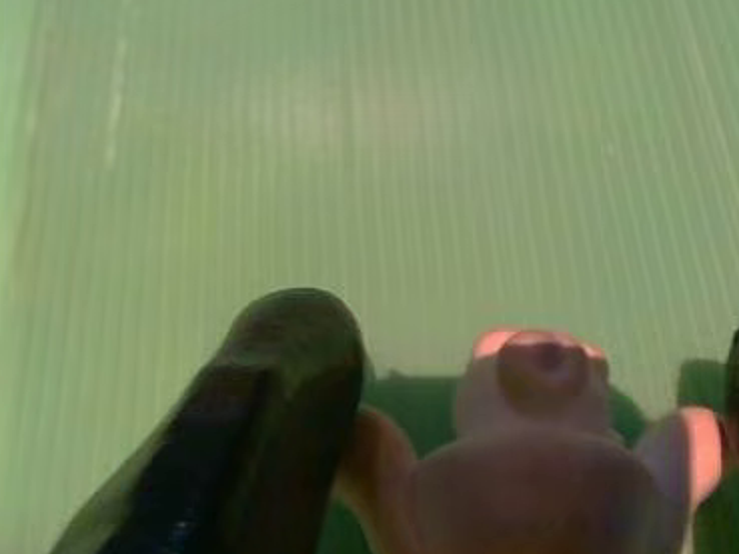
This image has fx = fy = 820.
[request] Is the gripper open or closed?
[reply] The gripper looks open, with its fingers apart.
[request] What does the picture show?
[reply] A dark, rounded gripper finger beside a pinkish, rounded toy-like object, in front of a pale green surface with fine lines.
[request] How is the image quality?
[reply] Blurry, with a green tint.
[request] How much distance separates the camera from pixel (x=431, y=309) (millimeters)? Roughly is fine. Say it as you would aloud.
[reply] one hundred twenty-two millimetres
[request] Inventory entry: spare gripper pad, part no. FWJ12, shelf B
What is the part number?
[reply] The part number is FWJ12.
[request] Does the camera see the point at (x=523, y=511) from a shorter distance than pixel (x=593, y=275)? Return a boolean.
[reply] true
